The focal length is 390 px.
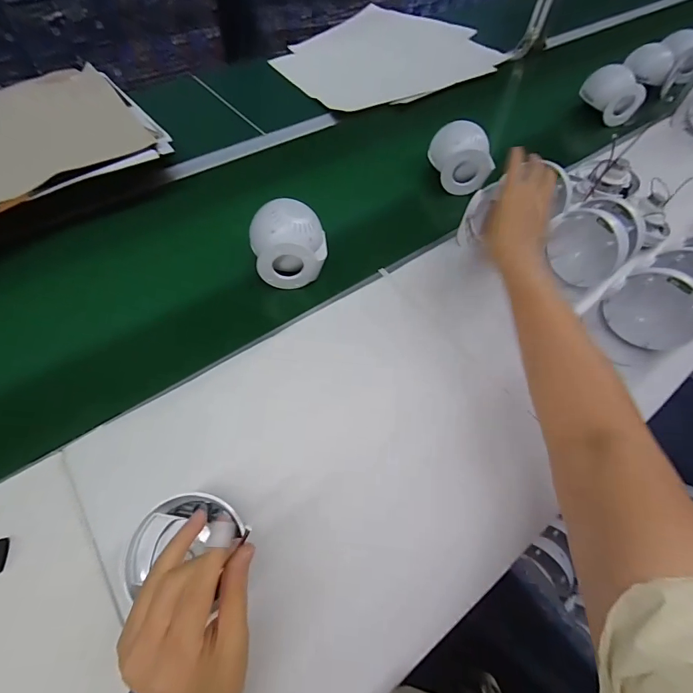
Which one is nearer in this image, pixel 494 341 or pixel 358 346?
pixel 494 341

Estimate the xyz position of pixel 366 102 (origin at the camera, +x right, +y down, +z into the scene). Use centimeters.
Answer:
(4.7, -56.7, 89.4)

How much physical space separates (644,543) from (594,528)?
0.115 ft

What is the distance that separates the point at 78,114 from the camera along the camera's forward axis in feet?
2.770

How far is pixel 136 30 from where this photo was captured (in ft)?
5.296

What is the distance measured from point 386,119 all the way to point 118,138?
0.637 metres

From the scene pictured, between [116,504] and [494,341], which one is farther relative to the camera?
[494,341]

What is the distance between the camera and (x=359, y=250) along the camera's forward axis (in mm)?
833

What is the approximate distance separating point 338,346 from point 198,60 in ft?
6.145

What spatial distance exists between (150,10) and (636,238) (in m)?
2.039

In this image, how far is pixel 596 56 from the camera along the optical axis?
5.309 feet

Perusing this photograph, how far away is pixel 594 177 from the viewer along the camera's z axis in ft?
2.358

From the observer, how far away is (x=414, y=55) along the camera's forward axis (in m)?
0.986

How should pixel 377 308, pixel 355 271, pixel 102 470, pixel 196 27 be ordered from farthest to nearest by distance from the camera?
pixel 196 27, pixel 355 271, pixel 377 308, pixel 102 470

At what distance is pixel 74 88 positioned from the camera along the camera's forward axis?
830mm

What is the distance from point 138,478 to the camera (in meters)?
0.453

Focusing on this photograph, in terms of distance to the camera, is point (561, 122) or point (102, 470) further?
point (561, 122)

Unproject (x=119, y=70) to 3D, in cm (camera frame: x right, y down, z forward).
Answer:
(-99.9, -121.4, 167.2)

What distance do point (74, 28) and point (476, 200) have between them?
189.0 cm

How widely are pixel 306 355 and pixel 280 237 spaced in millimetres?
188

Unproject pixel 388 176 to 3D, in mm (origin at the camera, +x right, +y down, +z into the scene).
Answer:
(88, -362, 826)

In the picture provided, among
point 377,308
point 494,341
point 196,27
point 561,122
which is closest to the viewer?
point 494,341

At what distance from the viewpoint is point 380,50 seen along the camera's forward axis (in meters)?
1.019
